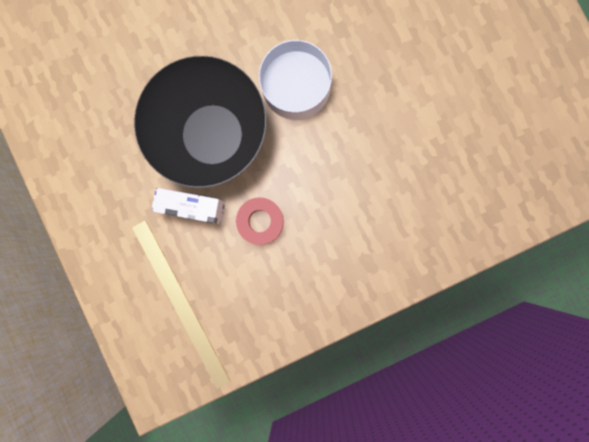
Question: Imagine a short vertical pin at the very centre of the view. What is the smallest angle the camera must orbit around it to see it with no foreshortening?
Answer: about 87°

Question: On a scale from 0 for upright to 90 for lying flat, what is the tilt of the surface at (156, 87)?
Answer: about 18°

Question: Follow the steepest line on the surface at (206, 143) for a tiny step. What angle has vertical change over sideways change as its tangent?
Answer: about 0°

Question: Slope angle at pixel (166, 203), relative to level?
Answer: about 0°

